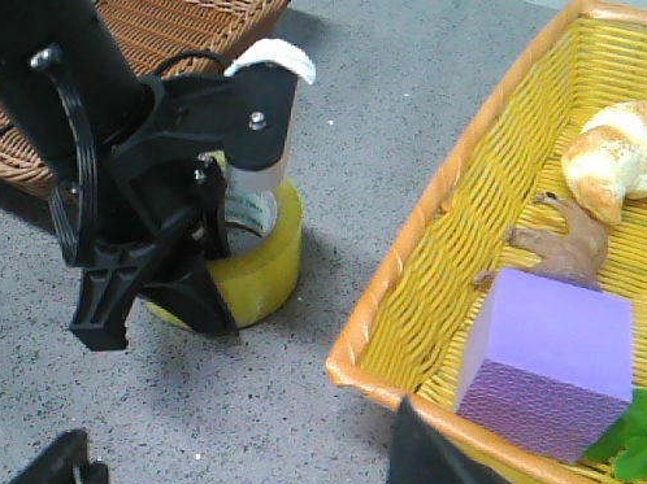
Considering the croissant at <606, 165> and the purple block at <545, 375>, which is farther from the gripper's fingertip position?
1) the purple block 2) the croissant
2)
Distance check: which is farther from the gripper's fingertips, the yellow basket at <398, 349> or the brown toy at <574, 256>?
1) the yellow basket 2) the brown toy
2)
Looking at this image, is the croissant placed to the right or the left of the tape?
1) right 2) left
1)
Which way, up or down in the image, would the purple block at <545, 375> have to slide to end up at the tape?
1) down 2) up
2)
